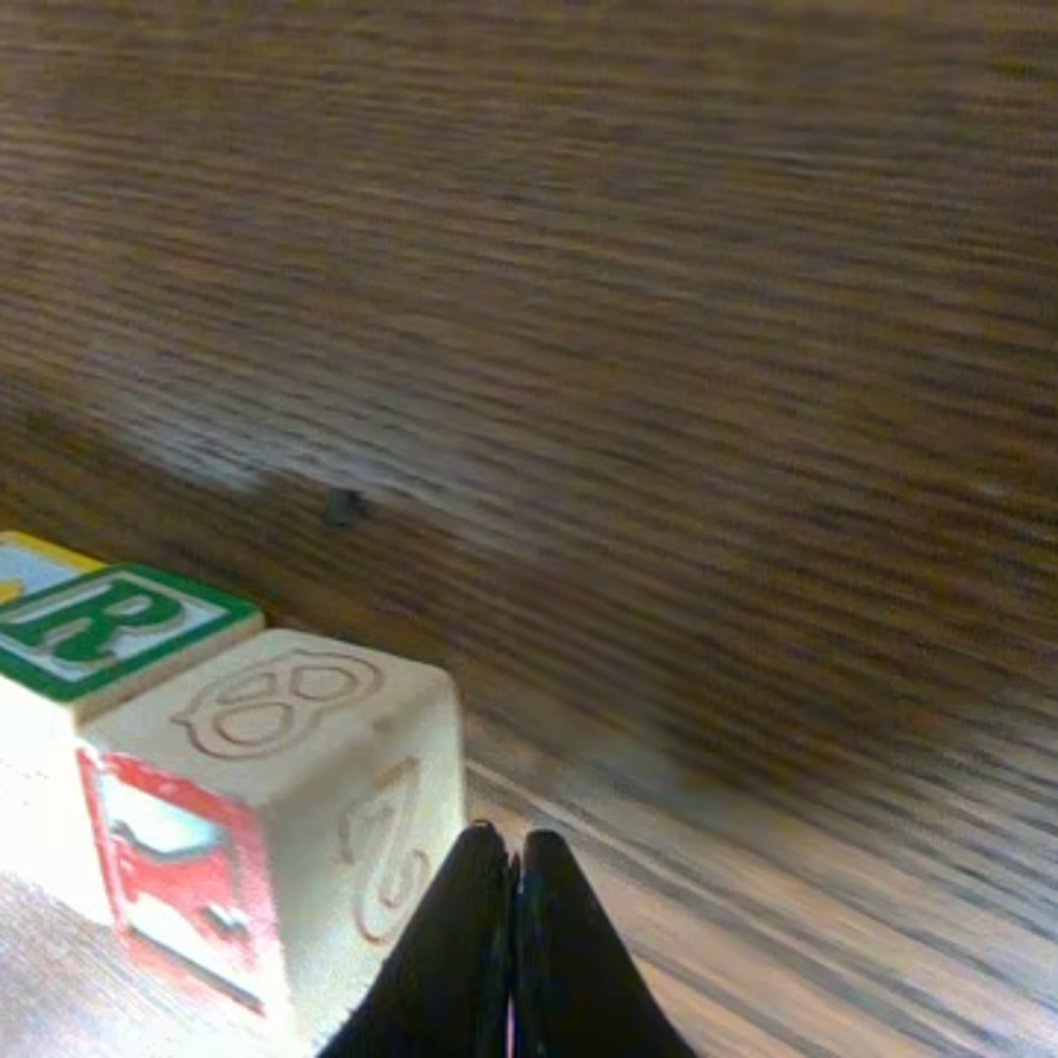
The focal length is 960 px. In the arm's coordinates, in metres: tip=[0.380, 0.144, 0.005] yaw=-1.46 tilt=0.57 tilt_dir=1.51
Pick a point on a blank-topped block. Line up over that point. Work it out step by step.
Blank-topped block: at (274, 768)
Spot straight below the gripper: (571, 807)
Error right in the image ≈ -0.020 m
Error up in the image ≈ 0.011 m
Image right, in the arm's axes = (cos(yaw), sin(yaw)) = (cos(-1.46), sin(-1.46)) = (0.111, -0.994)
Image up, in the arm's axes = (-sin(yaw), cos(yaw)) = (0.994, 0.111)
Move = error right × image right + error up × image up = -0.020 × (0.111, -0.994) + 0.011 × (0.994, 0.111) = (0.009, 0.021) m
New position = tip + move = (0.380, 0.144) + (0.009, 0.021) = (0.389, 0.165) m
Length of the move = √(0.009² + 0.021²) = 0.023 m
Lined up before moving (within 0.02 m)? 0.023 ≥ 0.02, so no
